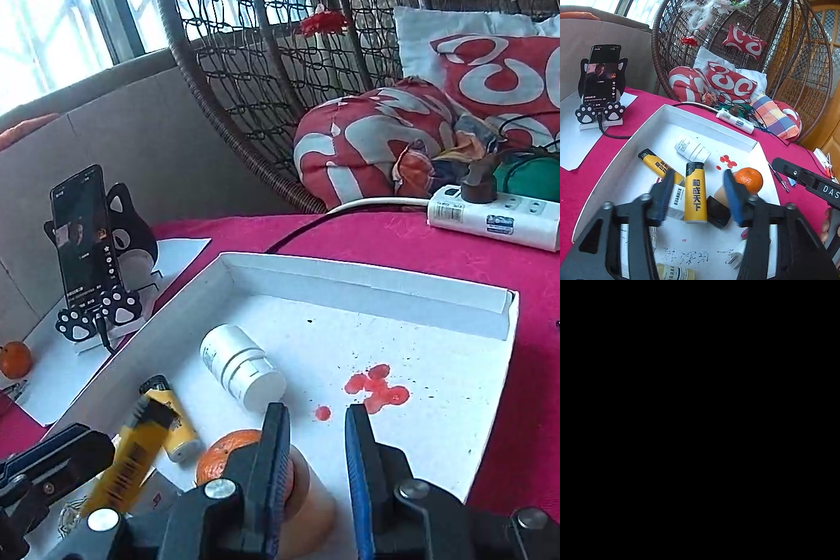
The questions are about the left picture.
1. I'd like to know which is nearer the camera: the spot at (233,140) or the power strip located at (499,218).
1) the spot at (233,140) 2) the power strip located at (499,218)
2)
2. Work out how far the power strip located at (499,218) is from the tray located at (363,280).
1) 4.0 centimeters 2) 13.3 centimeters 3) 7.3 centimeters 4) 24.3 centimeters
2)
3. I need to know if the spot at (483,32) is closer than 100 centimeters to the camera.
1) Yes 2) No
1)
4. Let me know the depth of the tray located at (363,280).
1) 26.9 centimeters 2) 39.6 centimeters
1)
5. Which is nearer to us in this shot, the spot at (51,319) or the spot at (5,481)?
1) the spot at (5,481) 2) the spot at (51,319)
1)
